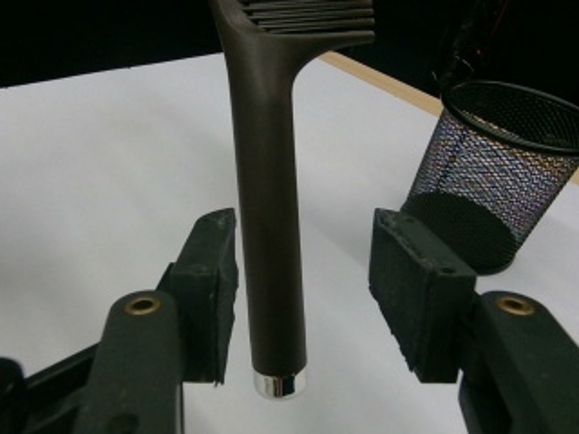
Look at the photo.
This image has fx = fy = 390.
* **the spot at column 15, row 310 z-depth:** 199 mm
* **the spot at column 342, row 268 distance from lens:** 253 mm
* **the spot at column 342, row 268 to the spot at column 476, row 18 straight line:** 1866 mm
